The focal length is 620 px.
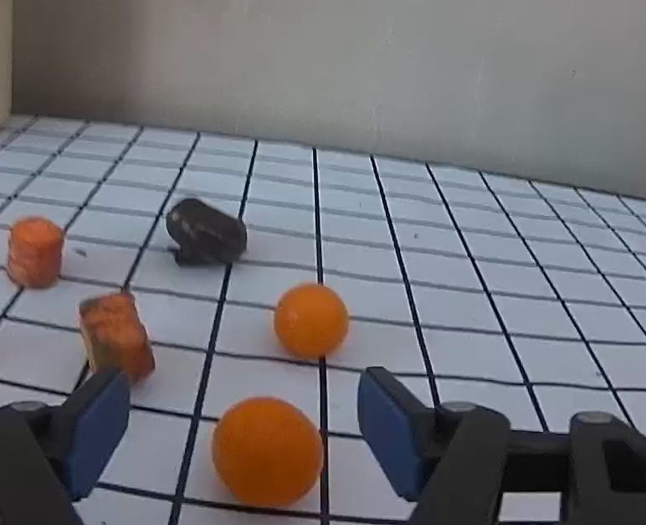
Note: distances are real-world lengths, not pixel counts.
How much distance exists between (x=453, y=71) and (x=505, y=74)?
1.91 inches

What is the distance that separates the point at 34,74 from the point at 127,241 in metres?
0.284

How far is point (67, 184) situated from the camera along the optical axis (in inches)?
14.93

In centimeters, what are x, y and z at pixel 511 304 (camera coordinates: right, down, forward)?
(10.5, 2.4, 33.7)

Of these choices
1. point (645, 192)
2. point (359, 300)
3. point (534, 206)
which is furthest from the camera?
point (645, 192)

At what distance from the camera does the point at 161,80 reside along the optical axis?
51.6 centimetres

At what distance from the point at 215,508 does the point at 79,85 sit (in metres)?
0.443

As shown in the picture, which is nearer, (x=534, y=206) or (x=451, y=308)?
(x=451, y=308)

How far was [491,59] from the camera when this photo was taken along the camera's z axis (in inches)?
20.31

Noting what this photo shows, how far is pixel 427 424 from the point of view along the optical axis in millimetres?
97

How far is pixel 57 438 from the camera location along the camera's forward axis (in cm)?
8.7

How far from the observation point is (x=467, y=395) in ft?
0.855

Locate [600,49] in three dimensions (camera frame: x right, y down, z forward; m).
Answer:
(0.260, -0.190, 0.511)

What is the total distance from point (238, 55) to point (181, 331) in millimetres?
317

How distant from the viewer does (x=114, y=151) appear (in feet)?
1.451

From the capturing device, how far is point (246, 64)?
513 millimetres

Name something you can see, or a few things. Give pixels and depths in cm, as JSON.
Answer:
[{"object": "orange", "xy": [266, 451], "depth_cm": 18.3}]

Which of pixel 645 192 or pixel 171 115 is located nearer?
pixel 171 115
